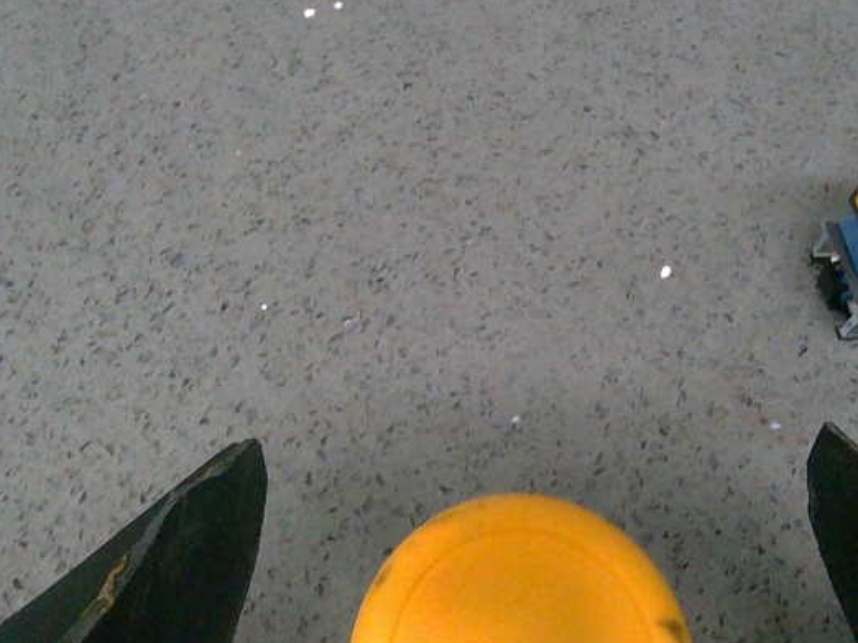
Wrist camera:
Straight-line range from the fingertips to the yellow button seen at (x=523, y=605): 3.1 centimeters.
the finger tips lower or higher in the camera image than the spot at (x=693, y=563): Higher.
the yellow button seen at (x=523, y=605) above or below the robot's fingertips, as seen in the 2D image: Below.
